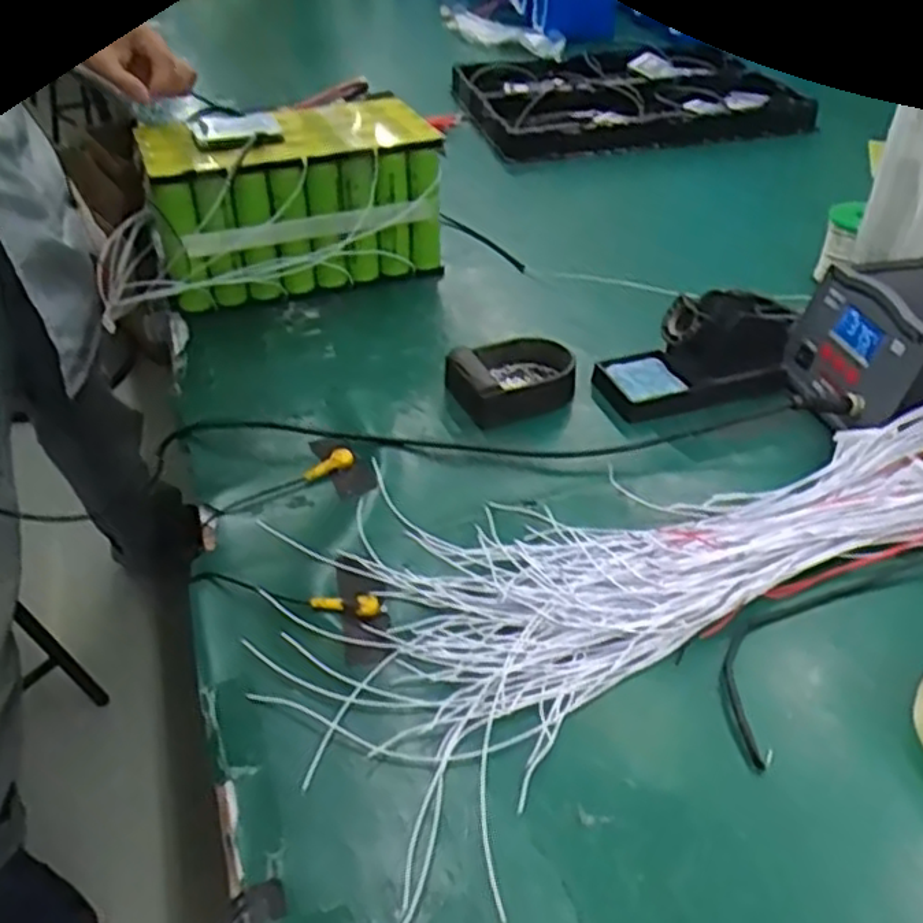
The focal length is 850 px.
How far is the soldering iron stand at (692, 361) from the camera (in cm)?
72.7
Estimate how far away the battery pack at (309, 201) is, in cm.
85.8
